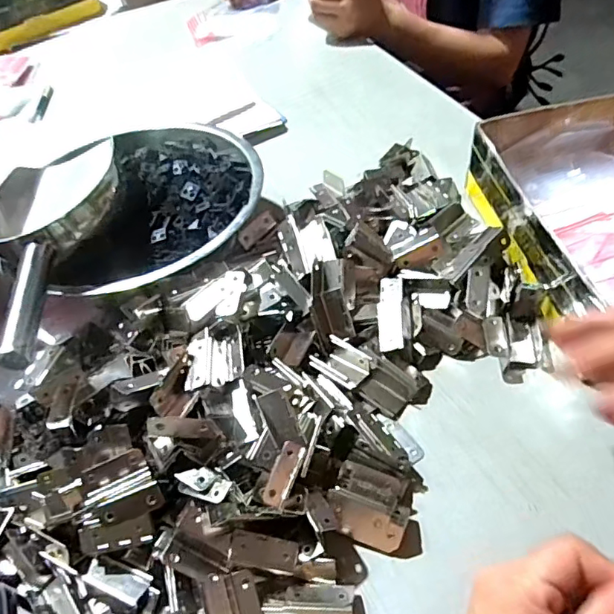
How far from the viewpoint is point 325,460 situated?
1.161 ft

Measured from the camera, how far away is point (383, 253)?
468 millimetres

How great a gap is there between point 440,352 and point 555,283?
0.330 feet

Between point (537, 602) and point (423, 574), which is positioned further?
point (423, 574)

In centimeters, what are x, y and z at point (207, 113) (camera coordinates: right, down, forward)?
(-12.7, -24.7, 72.8)

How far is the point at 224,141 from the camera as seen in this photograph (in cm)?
56.6

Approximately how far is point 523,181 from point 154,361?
0.374m

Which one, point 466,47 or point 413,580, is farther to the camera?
point 466,47

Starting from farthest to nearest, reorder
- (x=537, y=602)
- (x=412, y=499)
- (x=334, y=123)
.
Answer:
(x=334, y=123) → (x=412, y=499) → (x=537, y=602)

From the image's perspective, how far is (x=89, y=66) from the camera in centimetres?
86.8

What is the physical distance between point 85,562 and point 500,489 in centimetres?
27.9

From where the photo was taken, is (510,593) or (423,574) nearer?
(510,593)

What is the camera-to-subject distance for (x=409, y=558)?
32.2 cm

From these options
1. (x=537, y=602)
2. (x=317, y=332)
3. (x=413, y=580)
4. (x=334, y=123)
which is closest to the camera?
(x=537, y=602)

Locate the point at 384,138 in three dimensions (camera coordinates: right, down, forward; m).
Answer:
(0.093, -0.196, 0.650)

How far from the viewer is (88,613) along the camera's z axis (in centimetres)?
32.2

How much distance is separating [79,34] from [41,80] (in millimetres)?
161

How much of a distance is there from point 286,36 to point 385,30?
0.150 metres

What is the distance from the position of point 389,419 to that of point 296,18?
74.1 cm

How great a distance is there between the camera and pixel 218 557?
1.039 ft

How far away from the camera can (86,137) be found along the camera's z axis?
0.718 meters

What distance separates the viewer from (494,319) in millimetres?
421

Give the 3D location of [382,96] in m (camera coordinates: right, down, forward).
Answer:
(0.097, -0.263, 0.704)
